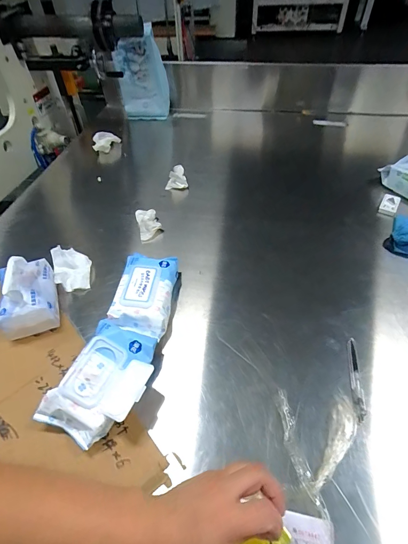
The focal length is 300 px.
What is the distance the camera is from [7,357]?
54.9cm

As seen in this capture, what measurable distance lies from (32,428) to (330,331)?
1.745 feet

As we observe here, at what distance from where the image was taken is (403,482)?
1.380 feet

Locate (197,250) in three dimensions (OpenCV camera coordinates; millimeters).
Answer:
(-16, -51, 731)

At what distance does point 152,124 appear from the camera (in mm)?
1192

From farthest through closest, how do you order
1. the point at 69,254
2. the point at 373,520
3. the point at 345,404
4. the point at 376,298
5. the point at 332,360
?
the point at 69,254 → the point at 376,298 → the point at 332,360 → the point at 345,404 → the point at 373,520

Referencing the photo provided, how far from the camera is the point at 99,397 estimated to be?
449 mm

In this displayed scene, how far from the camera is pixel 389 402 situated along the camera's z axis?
1.562 ft

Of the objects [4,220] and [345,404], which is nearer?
[345,404]

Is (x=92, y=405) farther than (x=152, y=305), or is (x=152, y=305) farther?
(x=152, y=305)

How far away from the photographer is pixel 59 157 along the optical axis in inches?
41.23

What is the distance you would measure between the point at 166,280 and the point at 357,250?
452mm

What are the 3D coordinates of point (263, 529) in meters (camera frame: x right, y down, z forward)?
(0.051, 0.224, 0.265)

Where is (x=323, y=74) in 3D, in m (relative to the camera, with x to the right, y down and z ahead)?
(0.447, -0.739, 1.141)

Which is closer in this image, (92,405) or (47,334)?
(92,405)

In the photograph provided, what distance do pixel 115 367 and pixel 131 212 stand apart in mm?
471

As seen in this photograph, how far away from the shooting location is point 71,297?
64.2 cm

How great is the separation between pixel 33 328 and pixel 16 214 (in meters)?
0.42

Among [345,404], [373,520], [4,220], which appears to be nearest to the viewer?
[373,520]

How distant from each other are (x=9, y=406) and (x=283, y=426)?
1.430 feet

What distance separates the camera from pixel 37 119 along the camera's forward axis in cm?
104.5

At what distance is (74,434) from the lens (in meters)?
0.45

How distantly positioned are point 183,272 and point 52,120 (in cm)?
91.3
